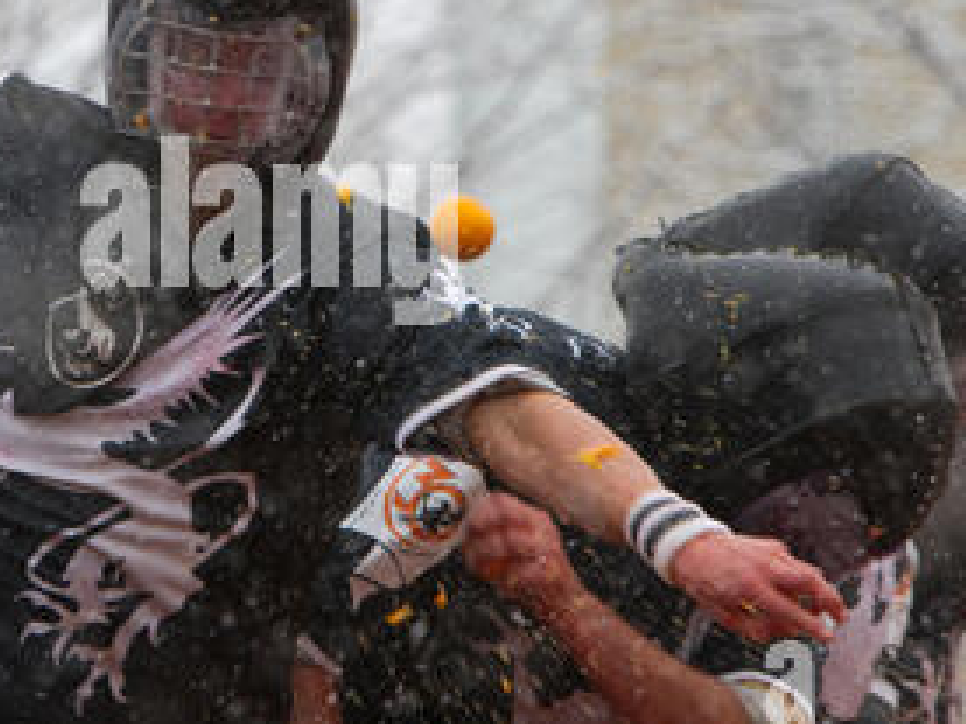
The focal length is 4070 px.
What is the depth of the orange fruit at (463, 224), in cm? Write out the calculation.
Edges: (463, 195), (463, 262)
Physical size ≈ 11.7 cm
Size in the image = 262 − 195 = 67 px
Depth = focal length × physical size / size in the image = 4070 × 11.7 / 67 = 710.7 cm
